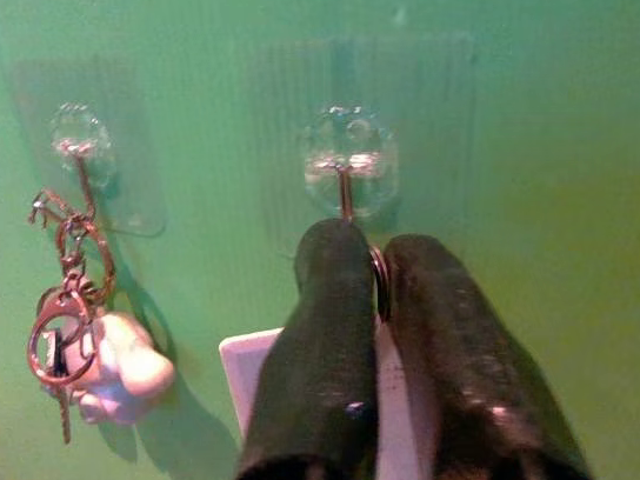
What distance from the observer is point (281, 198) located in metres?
0.134

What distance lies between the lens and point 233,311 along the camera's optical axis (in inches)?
6.36

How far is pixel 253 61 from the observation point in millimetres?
119

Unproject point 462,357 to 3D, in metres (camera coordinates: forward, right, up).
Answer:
(0.063, 0.019, -0.016)

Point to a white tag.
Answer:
(250, 374)

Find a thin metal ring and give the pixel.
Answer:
[380, 282]

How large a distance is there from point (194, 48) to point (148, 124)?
3.0cm

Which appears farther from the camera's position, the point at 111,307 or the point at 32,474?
the point at 32,474

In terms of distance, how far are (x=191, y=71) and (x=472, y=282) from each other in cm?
9.4

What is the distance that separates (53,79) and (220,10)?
7.2 centimetres

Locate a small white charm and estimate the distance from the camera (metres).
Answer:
(113,366), 0.183 metres

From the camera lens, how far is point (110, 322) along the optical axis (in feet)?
0.603

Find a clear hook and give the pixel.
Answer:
[345, 164]

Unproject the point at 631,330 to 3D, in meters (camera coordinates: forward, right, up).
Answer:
(0.105, 0.070, -0.020)

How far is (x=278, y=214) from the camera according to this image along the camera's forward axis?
136mm

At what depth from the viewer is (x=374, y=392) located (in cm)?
6.2

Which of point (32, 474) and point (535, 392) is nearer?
point (535, 392)

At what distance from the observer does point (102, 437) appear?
254mm

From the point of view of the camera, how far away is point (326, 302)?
0.232ft

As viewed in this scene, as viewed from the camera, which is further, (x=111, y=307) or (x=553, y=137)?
(x=111, y=307)

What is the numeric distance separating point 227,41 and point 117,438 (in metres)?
0.211
